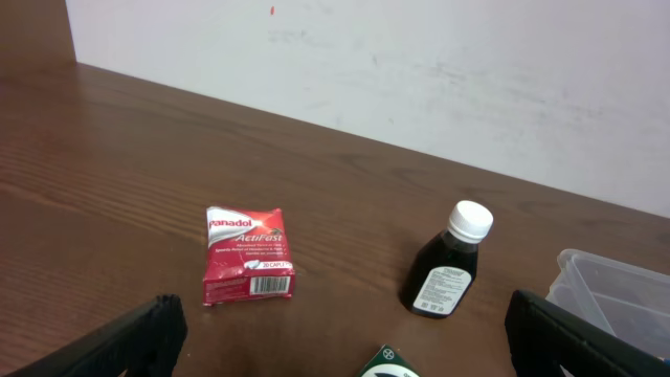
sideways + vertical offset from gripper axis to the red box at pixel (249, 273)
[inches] left: 2.7, down: 4.1
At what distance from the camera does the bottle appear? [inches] 10.9
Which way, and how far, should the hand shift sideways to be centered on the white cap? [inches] right: 4.0
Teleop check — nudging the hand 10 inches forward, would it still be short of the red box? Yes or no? no
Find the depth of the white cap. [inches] 10.0
